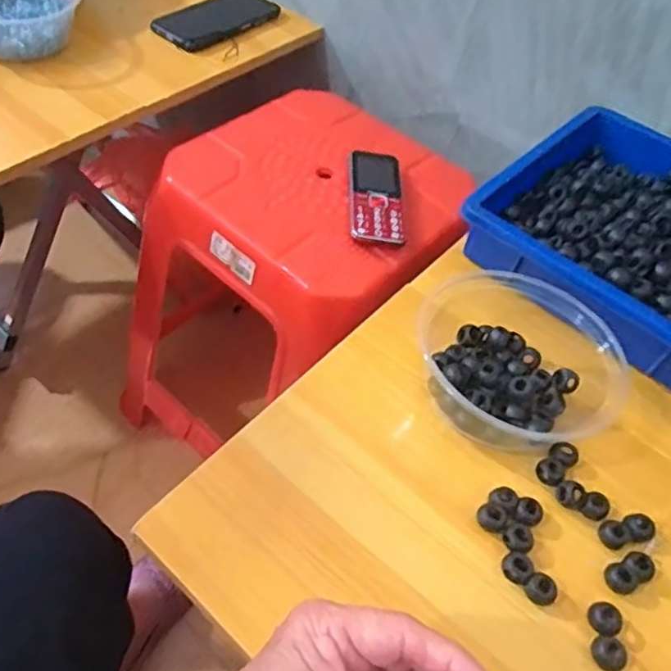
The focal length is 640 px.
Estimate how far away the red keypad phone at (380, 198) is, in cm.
63.4
